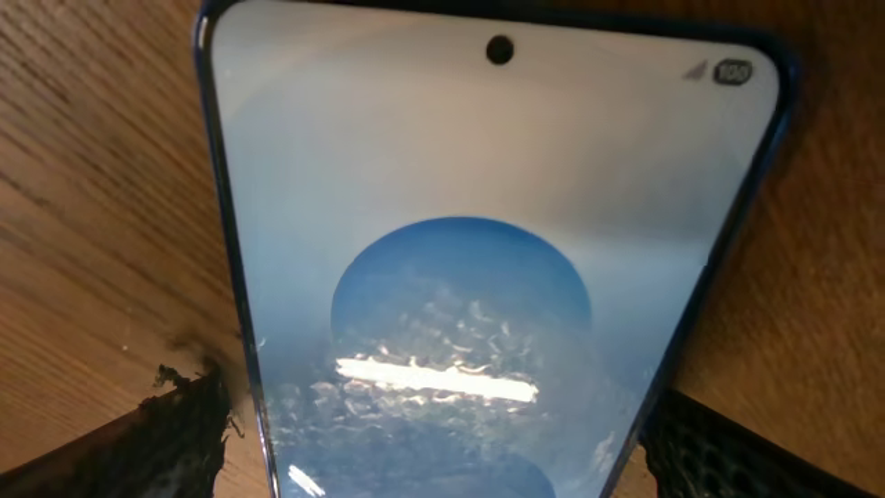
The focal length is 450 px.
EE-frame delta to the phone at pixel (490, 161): Right by 0.3 inches, then up by 2.2 inches, then back by 0.2 inches.
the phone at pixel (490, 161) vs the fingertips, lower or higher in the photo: Higher.
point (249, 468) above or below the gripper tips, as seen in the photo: Below.
